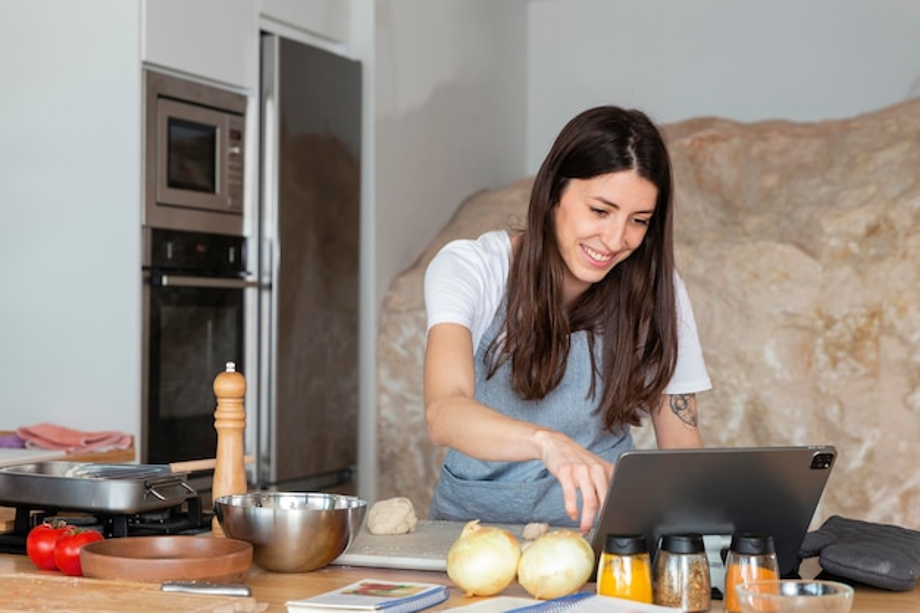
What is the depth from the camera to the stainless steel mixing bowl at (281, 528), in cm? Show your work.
Edges: (214, 509), (367, 509)
Actual size across the line of sight ≈ 18.2 cm
Size in pixels = 367 - 214 = 153 px
Focal length ≈ 1330 px
Depth = focal length × actual size / size in pixels = 1330 × 18.2 / 153 = 158.2 cm
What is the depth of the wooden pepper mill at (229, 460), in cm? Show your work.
Edges: (226, 364), (223, 536)
Actual size across the line of sight ≈ 23.1 cm
Size in pixels = √((226 - 223)² + (536 - 364)²) = 172 px
Depth = focal length × actual size / size in pixels = 1330 × 23.1 / 172 = 178.6 cm
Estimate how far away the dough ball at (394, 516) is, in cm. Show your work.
Edges: (365, 518), (417, 518)
Actual size across the line of sight ≈ 7.4 cm
Size in pixels = 417 - 365 = 52 px
Depth = focal length × actual size / size in pixels = 1330 × 7.4 / 52 = 189.3 cm
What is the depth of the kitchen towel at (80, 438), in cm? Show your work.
Edges: (15, 431), (132, 445)
Actual size across the line of sight ≈ 28.3 cm
Size in pixels = √((132 - 15)² + (445 - 431)²) = 118 px
Depth = focal length × actual size / size in pixels = 1330 × 28.3 / 118 = 319.0 cm
